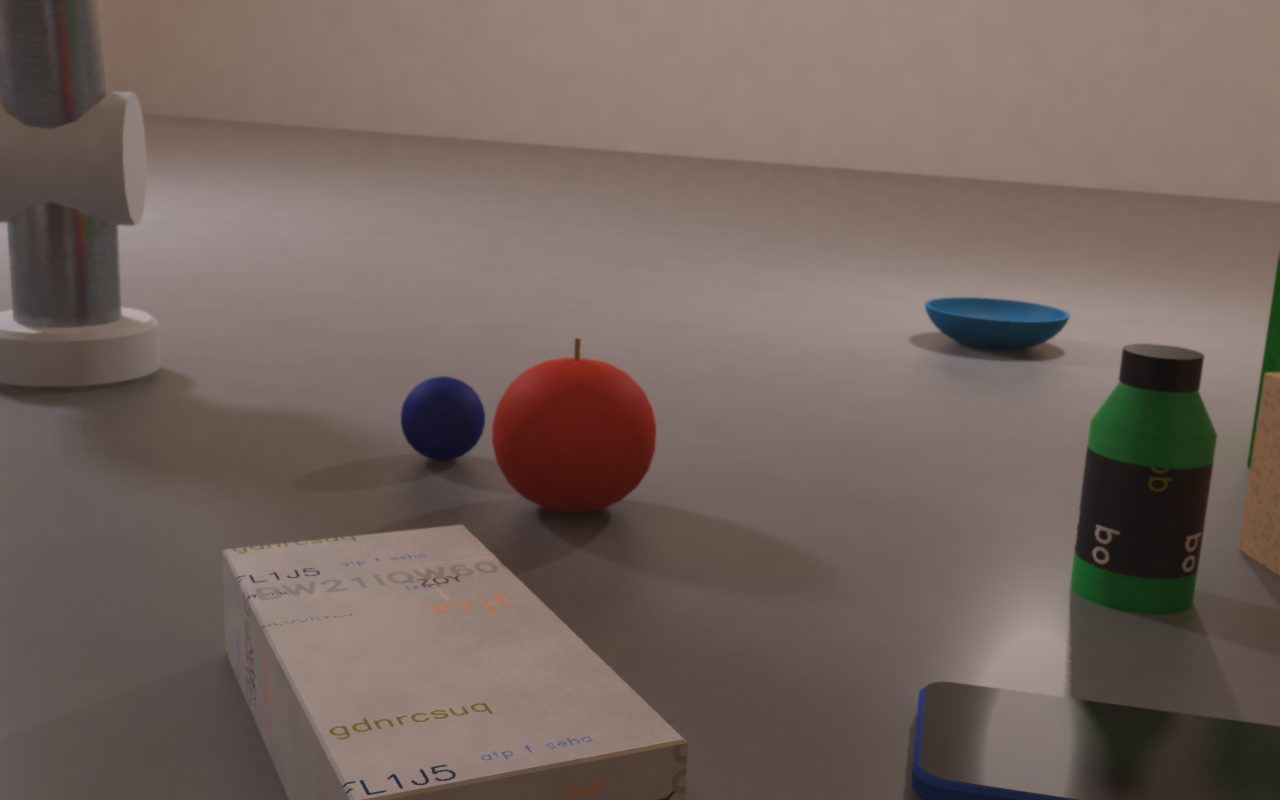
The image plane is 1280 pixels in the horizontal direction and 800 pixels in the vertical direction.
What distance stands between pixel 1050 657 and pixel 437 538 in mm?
223

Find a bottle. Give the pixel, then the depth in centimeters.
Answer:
(1146,486), 53.0 centimeters

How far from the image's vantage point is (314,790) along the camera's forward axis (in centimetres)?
34.5

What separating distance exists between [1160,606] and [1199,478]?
53 mm

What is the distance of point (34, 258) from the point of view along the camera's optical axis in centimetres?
81.2

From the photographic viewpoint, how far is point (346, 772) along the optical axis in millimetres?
320

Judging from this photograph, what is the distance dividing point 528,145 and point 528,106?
0.411 ft

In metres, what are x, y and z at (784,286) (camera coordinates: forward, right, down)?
(1.348, 0.141, -0.111)

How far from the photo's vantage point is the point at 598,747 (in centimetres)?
33.7

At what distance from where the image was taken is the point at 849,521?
2.096 feet

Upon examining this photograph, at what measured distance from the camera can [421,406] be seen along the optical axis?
0.687 m

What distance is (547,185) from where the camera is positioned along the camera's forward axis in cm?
237.8

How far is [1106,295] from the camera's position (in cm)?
138.3

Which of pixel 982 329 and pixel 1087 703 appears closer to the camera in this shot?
pixel 1087 703

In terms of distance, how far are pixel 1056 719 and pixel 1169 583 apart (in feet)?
0.449

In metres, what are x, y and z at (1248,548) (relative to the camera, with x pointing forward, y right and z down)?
(0.613, 0.271, 0.066)

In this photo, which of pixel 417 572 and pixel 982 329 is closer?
pixel 417 572

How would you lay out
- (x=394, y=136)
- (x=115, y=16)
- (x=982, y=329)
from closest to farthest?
(x=982, y=329)
(x=394, y=136)
(x=115, y=16)
